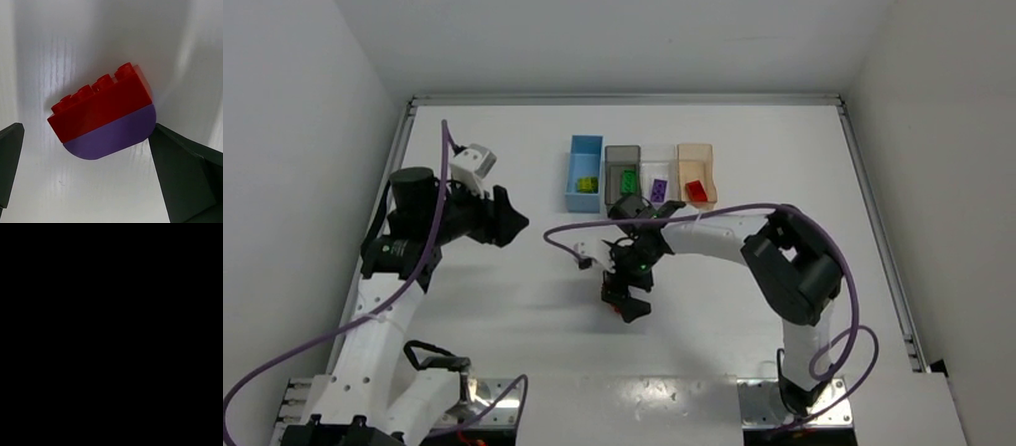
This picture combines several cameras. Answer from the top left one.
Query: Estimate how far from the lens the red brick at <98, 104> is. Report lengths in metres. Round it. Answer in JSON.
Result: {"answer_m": 0.12}
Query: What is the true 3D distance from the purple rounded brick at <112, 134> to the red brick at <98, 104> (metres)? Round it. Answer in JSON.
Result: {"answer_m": 0.02}
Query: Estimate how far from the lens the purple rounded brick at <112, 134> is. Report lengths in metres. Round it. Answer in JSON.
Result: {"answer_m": 0.12}
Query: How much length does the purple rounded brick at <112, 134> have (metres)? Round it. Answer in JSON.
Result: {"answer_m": 0.06}
